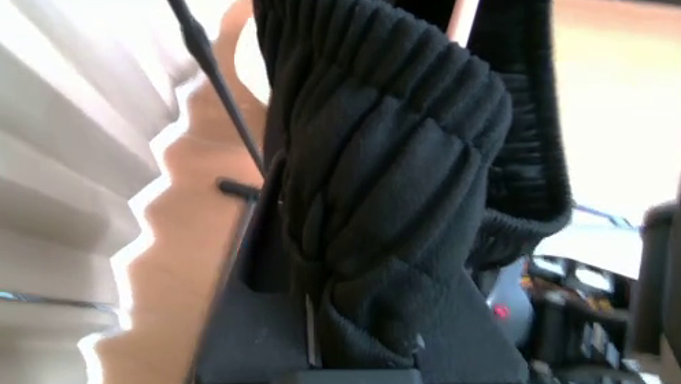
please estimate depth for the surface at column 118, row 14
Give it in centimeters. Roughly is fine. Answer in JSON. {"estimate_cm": 104}
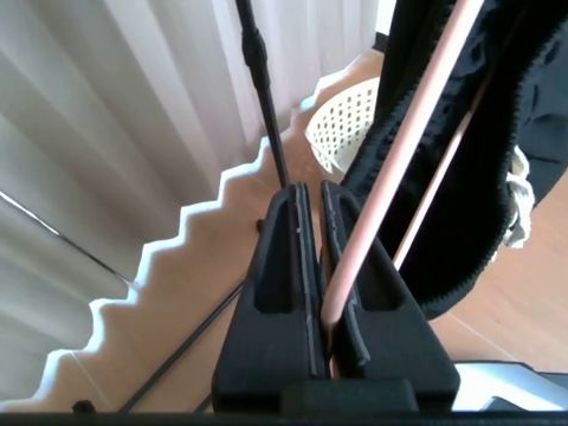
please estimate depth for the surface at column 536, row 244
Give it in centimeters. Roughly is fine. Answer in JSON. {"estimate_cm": 119}
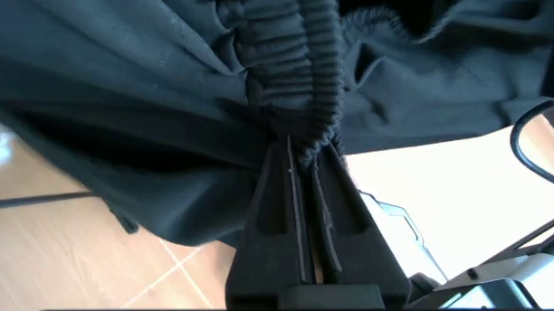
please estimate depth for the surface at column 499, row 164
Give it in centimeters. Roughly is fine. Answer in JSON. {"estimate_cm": 127}
